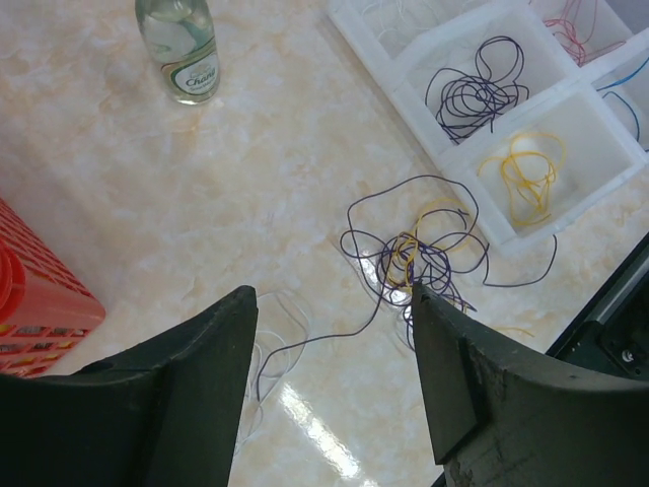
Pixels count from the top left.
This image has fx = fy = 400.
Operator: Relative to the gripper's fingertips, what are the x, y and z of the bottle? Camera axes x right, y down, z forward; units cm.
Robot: (-13.3, -20.5, 18.9)
